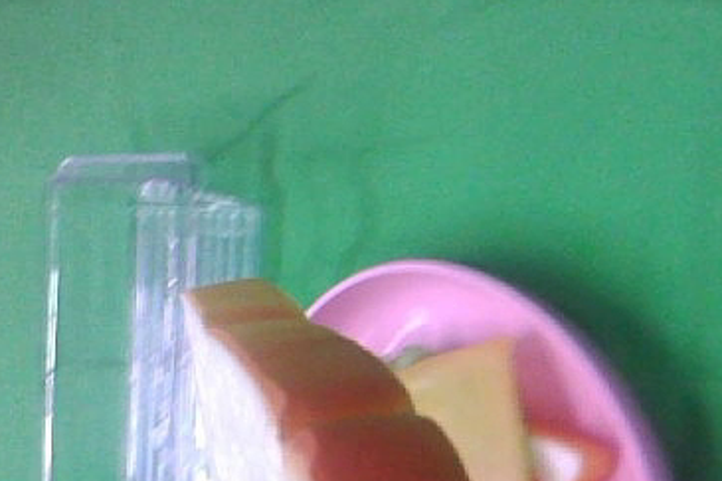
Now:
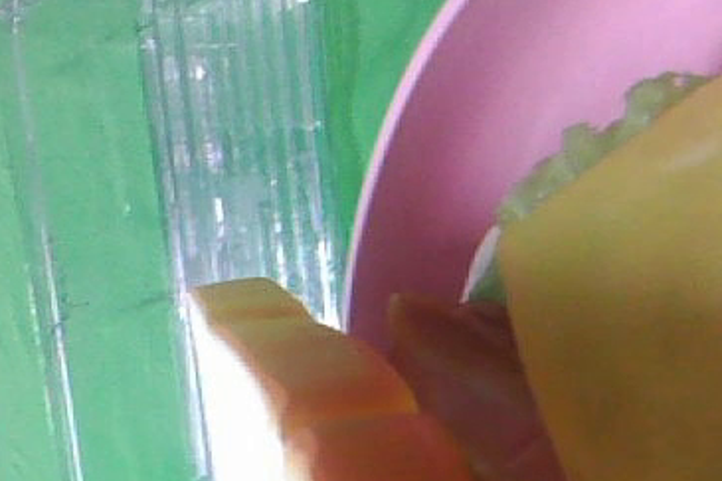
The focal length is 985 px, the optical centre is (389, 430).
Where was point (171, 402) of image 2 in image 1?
[112, 435]
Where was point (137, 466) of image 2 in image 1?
[76, 474]
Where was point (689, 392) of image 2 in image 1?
hidden
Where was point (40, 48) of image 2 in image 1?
[50, 177]
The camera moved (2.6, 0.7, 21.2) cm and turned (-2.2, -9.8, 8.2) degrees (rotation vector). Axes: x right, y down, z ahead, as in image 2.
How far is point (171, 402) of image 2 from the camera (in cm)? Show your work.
Match in image 1: (112, 435)
Lens distortion: small
Corrected for the turn = (112, 435) rotated by (2.2, 9.8, -8.2) degrees = (287, 424)
Shift in x = 287 − 171 = 116 px
Pixels from centre = 287 − 389 = -102 px
Depth = (focal length × move right − pixels from centre × move ahead) ÷ shift = (985 × 2.6 − (-102) × 21.2) ÷ 116 = (2561 − (-2162.4)) ÷ 116 = 4723.4 ÷ 116 = 40.7 cm
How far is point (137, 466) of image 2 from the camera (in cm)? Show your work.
Match in image 1: (76, 474)
Lens distortion: small
Corrected for the turn = (76, 474) rotated by (2.2, 9.8, -8.2) degrees = (260, 466)
Shift in x = 260 − 137 = 123 px
Pixels from centre = 260 − 389 = -129 px
Depth = (focal length × move right − pixels from centre × move ahead) ÷ shift = (985 × 2.6 − (-129) × 21.2) ÷ 123 = (2561 − (-2734.8)) ÷ 123 = 5295.8 ÷ 123 = 43.1 cm
